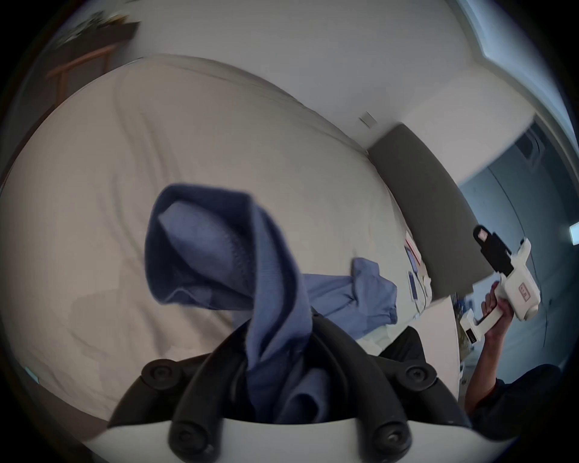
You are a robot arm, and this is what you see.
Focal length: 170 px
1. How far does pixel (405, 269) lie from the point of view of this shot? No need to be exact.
68 cm
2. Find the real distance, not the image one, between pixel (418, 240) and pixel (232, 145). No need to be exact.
127 cm
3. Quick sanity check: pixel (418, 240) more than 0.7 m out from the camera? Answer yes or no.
yes
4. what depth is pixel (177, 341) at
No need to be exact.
16 cm
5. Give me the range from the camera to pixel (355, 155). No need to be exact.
110 cm
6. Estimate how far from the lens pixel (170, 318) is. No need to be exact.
17 cm
